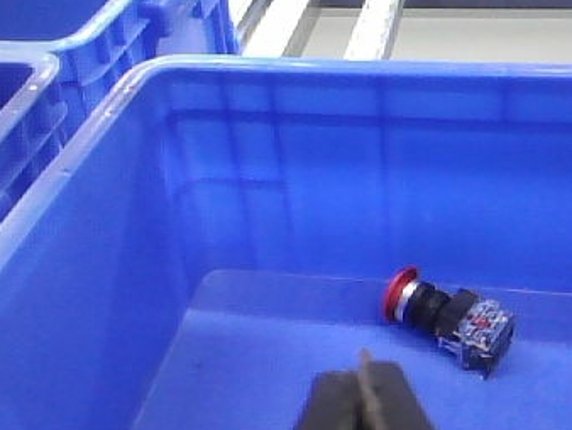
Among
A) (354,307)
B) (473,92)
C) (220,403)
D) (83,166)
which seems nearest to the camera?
(83,166)

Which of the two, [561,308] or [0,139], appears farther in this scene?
[561,308]

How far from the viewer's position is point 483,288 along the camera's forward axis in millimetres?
534

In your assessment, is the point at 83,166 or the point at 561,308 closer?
the point at 83,166

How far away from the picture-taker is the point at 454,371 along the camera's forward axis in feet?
1.605

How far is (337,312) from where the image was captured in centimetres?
53.8

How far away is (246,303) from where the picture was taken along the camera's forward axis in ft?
1.813

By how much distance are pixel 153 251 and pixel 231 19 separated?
36.1cm

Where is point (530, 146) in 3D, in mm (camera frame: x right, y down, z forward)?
(138, -39, 464)

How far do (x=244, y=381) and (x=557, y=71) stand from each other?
0.253 meters

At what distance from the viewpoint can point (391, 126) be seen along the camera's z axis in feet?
1.565

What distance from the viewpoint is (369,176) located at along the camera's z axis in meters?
0.503

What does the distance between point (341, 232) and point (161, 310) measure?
122 mm

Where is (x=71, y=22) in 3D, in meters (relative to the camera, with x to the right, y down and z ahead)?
(-0.216, -0.195, 0.863)

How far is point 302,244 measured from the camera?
1.803 ft

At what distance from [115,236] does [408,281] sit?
176mm

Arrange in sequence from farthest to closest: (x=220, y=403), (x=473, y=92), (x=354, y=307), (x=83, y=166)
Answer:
1. (x=354, y=307)
2. (x=220, y=403)
3. (x=473, y=92)
4. (x=83, y=166)

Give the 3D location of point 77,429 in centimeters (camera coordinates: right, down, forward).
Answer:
(-10.2, 10.5, 42.3)

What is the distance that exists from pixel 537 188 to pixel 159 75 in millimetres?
229

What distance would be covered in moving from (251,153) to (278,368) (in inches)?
5.19

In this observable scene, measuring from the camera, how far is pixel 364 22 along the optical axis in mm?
914

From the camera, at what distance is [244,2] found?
97.4cm

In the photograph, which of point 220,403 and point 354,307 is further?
point 354,307
